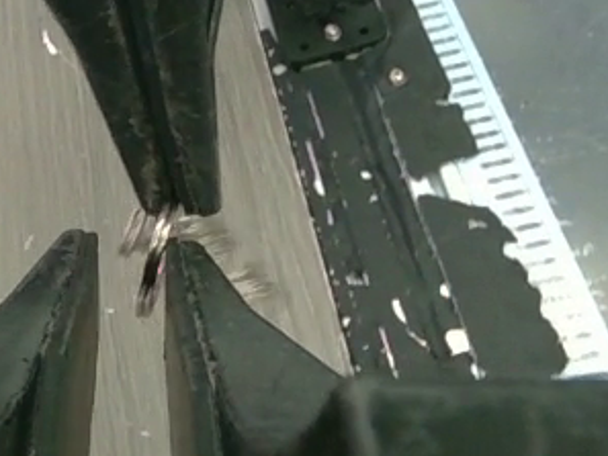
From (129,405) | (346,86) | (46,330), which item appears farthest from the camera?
(346,86)

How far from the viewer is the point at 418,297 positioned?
0.505 metres

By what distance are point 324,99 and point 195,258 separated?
0.456m

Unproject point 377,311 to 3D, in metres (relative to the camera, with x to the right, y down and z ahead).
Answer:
(0.037, 0.045, 0.503)

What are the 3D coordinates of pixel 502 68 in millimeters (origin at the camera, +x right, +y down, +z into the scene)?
(120, -100, 573)

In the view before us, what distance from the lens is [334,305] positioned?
1.670 ft

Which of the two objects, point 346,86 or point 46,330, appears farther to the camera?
point 346,86

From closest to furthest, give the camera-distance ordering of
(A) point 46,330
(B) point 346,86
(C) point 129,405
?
(A) point 46,330 → (C) point 129,405 → (B) point 346,86

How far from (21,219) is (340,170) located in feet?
0.675

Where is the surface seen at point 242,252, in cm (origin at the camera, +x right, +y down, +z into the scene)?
(-3.8, 1.4, 52.9)

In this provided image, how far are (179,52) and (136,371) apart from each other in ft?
1.298

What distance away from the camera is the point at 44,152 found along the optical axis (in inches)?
22.79

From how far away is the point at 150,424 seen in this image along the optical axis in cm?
48.3

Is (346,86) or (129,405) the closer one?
(129,405)

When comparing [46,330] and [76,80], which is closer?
[46,330]

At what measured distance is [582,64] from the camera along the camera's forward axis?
56.8 centimetres

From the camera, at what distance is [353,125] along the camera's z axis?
0.565 meters

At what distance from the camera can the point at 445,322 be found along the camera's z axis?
497 millimetres

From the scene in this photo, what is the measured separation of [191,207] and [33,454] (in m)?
0.082

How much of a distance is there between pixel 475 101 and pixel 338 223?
117 millimetres

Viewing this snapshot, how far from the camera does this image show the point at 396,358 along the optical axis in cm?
49.0

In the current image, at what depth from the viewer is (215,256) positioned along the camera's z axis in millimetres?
528

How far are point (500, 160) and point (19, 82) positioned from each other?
0.331 m
